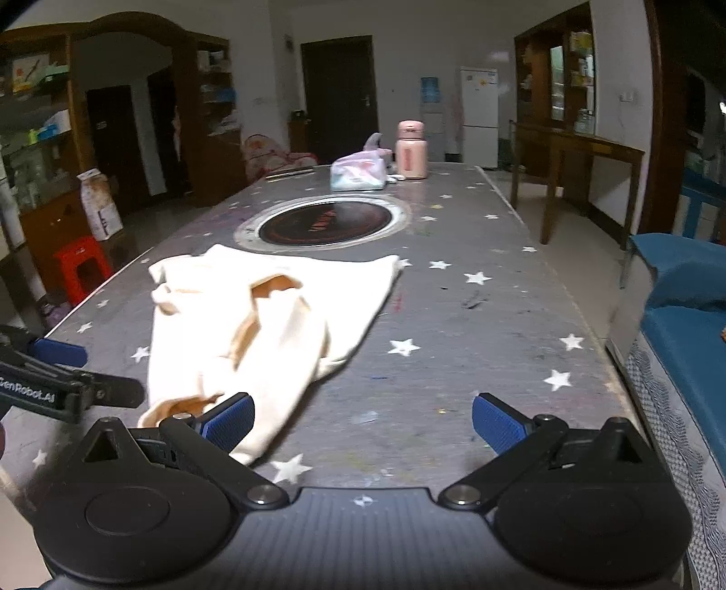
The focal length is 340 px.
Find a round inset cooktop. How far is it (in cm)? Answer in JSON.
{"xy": [344, 220], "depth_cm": 57.8}
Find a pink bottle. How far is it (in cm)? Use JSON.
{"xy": [412, 152], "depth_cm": 75.8}
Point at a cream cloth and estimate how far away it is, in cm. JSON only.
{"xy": [258, 324], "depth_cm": 30.7}
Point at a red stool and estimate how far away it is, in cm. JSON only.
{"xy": [81, 250], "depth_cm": 145.4}
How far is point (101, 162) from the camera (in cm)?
311.1
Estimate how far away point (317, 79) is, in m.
3.921
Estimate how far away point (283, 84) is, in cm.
355.8
